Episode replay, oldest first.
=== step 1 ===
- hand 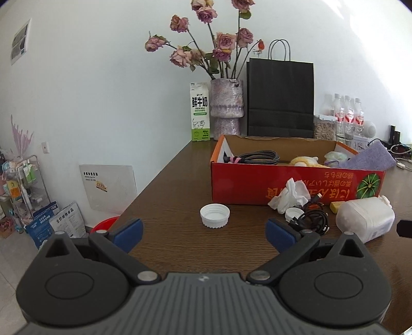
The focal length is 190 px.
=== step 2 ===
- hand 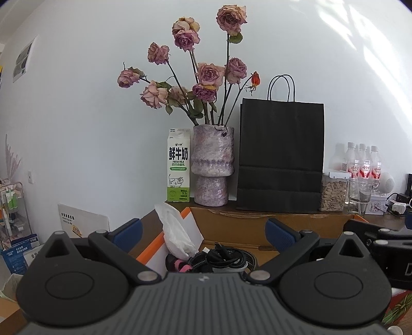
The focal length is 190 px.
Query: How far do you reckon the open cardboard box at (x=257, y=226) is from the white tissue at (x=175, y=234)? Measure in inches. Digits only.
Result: 6.8
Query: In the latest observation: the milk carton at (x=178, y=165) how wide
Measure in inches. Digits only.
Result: 2.8
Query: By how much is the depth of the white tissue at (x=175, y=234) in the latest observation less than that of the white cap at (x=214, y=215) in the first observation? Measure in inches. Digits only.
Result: 2.0
